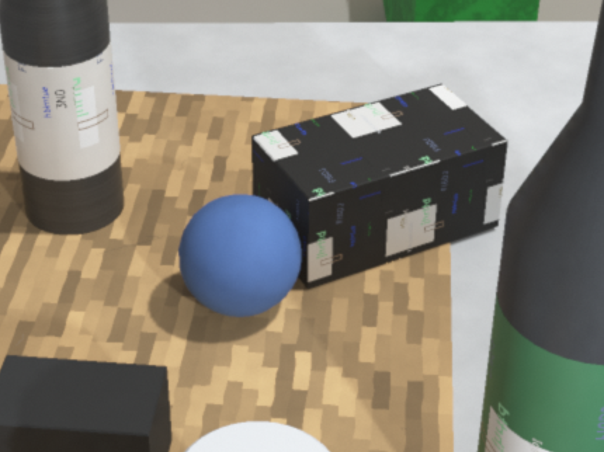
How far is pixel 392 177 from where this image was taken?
28.94 inches

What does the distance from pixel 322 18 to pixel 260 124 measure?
157.5 cm

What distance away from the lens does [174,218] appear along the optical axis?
0.81 meters

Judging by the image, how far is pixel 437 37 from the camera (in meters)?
0.99

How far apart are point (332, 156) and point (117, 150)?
5.18 inches

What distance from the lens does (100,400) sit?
0.61 metres

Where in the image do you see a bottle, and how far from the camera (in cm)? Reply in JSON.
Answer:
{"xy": [56, 52], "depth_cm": 71.7}

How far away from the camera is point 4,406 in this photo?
608mm

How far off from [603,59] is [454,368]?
0.29m

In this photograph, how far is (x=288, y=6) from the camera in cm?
247.1

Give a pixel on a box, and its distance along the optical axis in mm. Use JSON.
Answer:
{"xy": [381, 180], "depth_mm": 732}

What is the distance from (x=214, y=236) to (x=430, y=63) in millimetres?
325

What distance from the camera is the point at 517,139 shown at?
34.74 inches

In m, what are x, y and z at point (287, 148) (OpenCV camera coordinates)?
(-0.008, -0.044, 0.754)

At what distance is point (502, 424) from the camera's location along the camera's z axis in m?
0.54

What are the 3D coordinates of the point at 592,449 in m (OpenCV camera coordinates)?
(0.113, 0.087, 0.517)
